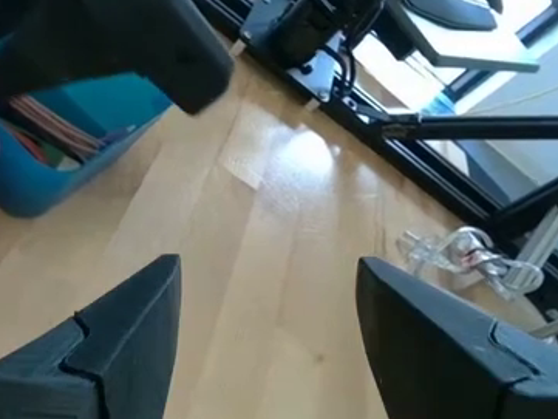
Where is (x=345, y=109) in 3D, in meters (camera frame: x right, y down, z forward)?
(0.077, -0.119, 0.598)

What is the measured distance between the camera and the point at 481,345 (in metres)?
0.072

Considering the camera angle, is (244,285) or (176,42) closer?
(176,42)

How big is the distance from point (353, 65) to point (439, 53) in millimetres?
267

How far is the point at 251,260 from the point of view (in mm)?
401

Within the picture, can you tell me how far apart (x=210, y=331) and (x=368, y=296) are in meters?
0.257

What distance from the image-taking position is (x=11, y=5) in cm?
23.5

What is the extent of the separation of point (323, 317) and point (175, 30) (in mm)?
306

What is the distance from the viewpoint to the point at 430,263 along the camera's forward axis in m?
0.560

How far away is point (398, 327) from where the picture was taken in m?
0.089

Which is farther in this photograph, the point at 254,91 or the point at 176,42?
the point at 254,91

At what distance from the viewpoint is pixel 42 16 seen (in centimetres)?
18.9

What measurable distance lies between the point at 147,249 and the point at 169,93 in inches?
7.26

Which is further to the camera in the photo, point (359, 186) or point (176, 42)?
point (359, 186)

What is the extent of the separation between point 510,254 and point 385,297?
0.645 meters

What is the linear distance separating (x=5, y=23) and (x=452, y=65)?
0.744 m

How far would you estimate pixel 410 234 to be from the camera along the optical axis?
1.890ft

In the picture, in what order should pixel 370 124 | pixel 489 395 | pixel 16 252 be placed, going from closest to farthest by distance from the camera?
pixel 489 395 < pixel 16 252 < pixel 370 124

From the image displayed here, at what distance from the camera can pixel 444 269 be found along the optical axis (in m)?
0.559

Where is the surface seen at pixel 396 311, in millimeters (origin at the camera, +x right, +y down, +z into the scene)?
(20, 17, 89)

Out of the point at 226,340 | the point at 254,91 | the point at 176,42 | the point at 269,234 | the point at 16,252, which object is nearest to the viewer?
the point at 176,42

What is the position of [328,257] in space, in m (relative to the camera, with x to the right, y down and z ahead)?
(0.043, 0.043, 0.465)

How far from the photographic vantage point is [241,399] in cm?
32.9
